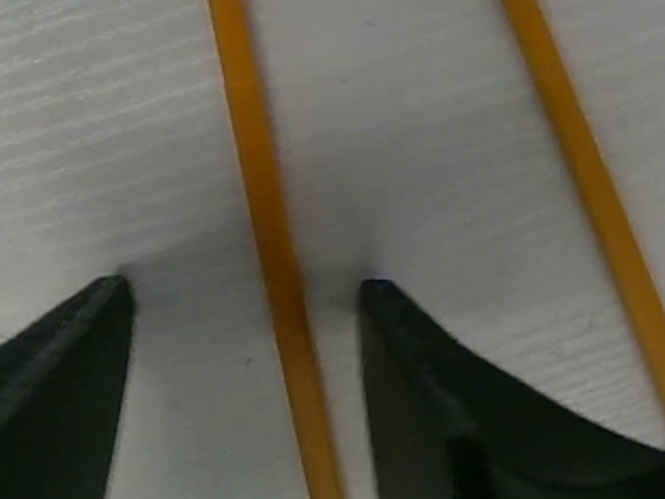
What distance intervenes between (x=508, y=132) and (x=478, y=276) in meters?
0.027

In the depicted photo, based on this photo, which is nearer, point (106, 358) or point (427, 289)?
point (106, 358)

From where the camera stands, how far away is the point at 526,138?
0.142m

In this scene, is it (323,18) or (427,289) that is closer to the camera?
(323,18)

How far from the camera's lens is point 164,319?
0.150 meters

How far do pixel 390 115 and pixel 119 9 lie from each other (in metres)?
0.046

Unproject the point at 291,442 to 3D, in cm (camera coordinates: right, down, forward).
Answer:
(-0.8, 3.7, 16.4)

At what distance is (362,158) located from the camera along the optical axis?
0.461ft

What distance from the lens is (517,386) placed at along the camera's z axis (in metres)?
0.097

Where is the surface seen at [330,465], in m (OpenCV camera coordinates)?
(-0.001, 0.042, 0.166)

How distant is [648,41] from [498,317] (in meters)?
0.054

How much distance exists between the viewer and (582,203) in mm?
148

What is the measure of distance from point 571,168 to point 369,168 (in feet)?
0.112

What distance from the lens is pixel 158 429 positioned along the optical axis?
0.525 feet

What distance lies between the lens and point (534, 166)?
144 millimetres

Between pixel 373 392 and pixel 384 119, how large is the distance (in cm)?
4.4

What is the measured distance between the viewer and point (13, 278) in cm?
14.4

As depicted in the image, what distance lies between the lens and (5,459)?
0.083 metres

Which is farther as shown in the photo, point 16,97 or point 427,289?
point 427,289

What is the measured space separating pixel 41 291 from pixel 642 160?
0.348 feet

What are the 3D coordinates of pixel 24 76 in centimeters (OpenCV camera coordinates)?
(-4.9, -2.8, 12.9)
